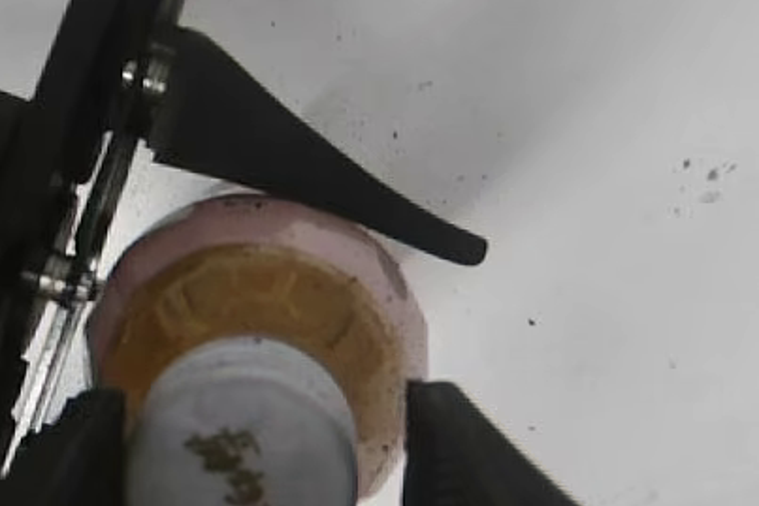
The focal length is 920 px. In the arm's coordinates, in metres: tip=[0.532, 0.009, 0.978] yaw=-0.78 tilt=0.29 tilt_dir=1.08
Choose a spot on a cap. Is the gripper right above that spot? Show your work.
Cap: at (238, 490)
Going straight down, the gripper lands at: (267, 458)
Error right in the image ≈ -0.004 m
Error up in the image ≈ -0.001 m
Image right, in the arm's axes = (cos(yaw), sin(yaw)) = (cos(-0.78), sin(-0.78)) = (0.711, -0.703)
Image up, in the arm's axes = (-sin(yaw), cos(yaw)) = (0.703, 0.711)
Move = error right * image right + error up * image up = -0.004 * (0.711, -0.703) + (-0.001) * (0.703, 0.711) = (-0.004, 0.002) m
Target = tip + move = (0.532, 0.009) + (-0.004, 0.002) = (0.528, 0.011) m
Length of the move = sqrt((-0.004)^2 + 0.002^2) = 0.004 m
Lined up (within 0.02 m)? 0.004 < 0.02, so yes
